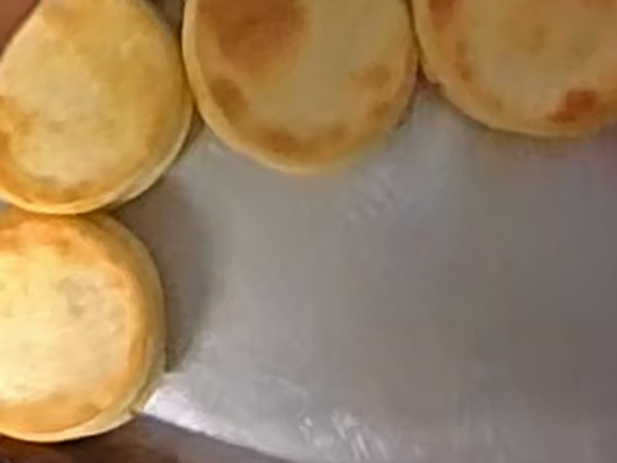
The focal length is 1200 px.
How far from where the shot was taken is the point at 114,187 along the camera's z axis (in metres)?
0.54

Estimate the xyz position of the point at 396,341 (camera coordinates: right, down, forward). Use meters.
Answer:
(0.039, 0.051, 0.575)

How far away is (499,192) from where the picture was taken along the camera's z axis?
0.57 m

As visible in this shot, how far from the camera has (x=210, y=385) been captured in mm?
578

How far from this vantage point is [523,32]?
1.727 ft

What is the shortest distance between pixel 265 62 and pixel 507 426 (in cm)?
20.2

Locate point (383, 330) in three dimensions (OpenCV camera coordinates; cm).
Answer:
(3.4, 4.6, 57.5)

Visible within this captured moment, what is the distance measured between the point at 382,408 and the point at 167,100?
17.5 cm

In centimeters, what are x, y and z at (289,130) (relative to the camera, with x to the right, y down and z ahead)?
(-0.9, -4.4, 53.1)

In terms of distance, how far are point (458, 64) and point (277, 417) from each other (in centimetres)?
18.5

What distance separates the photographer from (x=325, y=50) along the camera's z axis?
530 millimetres

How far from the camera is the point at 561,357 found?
0.58 metres

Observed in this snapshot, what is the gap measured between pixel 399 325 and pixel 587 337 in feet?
0.28

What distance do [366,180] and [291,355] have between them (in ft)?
0.29

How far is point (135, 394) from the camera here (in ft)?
1.80

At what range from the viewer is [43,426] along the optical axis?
21.29 inches

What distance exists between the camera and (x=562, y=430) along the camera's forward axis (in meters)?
0.58

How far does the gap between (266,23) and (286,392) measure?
0.17 metres
